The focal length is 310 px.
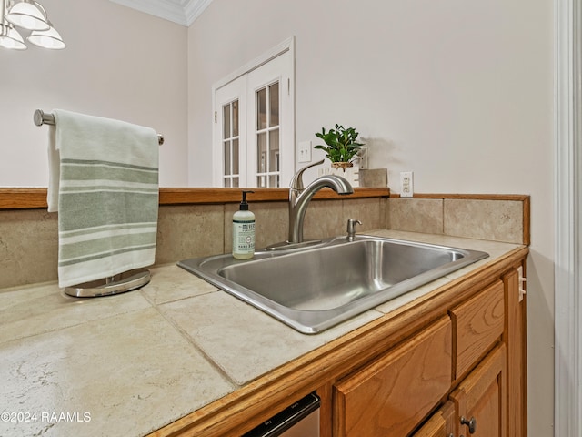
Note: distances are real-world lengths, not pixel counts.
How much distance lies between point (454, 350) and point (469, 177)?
79 cm

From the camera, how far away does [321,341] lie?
385 mm

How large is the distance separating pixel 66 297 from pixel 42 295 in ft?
0.19

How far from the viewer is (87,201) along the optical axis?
569mm

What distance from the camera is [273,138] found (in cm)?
225

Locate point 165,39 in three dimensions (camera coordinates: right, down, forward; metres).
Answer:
(-1.21, -1.71, 3.00)

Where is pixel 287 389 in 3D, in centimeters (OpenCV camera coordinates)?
(0, 17, 32)

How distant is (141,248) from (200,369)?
0.41m

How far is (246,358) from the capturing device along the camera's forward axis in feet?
1.14

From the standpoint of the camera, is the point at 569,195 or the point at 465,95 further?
the point at 465,95

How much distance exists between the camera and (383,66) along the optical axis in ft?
4.76

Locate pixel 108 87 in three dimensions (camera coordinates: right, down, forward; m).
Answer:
(-1.55, -1.11, 2.65)

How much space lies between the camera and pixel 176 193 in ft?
2.61

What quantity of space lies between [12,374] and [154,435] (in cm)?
20

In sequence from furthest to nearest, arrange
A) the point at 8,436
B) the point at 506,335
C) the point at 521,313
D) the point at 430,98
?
the point at 430,98 > the point at 521,313 > the point at 506,335 > the point at 8,436

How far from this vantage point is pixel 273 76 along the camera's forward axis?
7.11ft

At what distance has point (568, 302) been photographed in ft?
3.23

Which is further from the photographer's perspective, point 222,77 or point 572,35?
point 222,77

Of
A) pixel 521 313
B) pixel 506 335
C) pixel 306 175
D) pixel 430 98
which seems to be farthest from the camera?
pixel 306 175

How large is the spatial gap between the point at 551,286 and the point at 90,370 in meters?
1.27

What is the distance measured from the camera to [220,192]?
87 cm

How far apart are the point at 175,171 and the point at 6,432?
10.1ft

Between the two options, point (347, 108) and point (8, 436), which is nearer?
point (8, 436)
